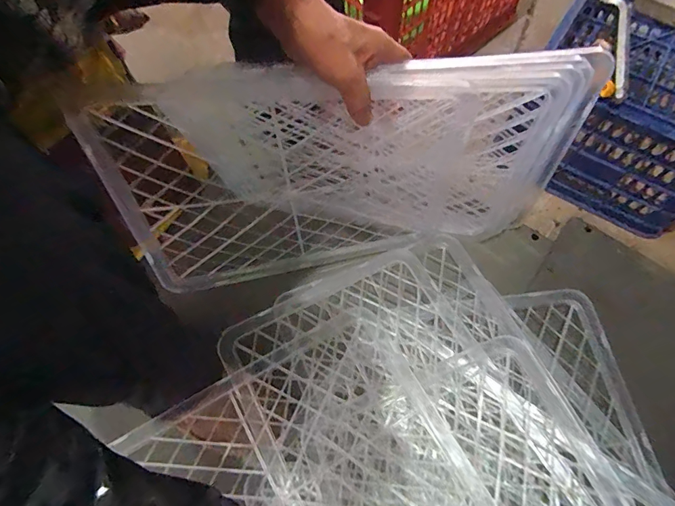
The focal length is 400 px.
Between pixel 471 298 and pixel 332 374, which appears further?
pixel 471 298

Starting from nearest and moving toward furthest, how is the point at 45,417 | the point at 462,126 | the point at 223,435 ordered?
the point at 45,417
the point at 462,126
the point at 223,435

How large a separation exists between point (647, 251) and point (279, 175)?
0.605m

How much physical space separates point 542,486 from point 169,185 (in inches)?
21.68

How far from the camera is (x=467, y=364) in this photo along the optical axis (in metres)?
0.516

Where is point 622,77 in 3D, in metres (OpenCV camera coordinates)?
(0.382, -0.235, 0.515)

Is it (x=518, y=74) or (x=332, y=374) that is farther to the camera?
(x=332, y=374)

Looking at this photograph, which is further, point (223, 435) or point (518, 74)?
point (223, 435)

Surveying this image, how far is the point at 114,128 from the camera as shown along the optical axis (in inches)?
16.81

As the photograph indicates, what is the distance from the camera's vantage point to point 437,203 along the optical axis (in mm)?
583

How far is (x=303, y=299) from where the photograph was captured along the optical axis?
57.8 centimetres

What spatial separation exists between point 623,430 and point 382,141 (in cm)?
47.6

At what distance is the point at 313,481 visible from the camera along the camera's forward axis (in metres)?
0.476

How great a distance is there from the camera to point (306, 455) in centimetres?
48.8

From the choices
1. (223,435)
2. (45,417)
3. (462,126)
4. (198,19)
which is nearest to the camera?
(45,417)

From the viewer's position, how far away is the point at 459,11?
0.735 m

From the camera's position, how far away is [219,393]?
49.8cm

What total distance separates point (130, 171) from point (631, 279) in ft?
2.390

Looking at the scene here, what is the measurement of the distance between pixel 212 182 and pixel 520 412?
469 mm

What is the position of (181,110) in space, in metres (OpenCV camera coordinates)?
(-0.165, -0.151, 0.426)

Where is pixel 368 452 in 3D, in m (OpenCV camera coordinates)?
(0.039, 0.244, 0.484)

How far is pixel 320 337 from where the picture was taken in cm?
54.5

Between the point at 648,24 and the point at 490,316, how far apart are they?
0.539 metres
